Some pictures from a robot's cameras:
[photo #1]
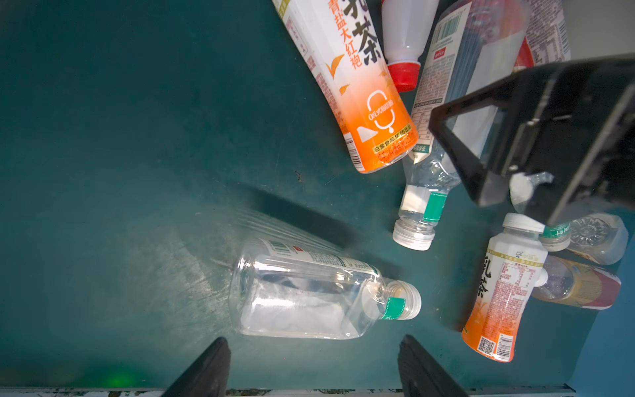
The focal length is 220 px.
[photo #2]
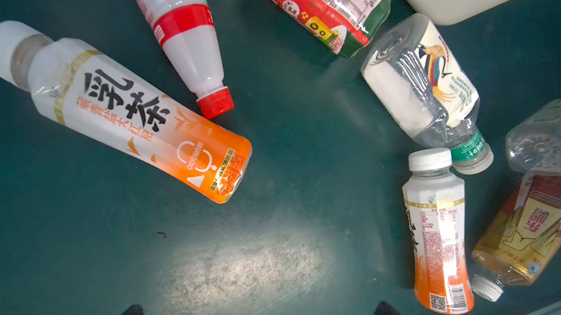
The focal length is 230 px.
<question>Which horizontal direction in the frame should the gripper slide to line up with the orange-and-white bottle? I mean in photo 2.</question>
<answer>Right</answer>
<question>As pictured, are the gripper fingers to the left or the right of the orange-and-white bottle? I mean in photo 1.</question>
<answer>Left</answer>
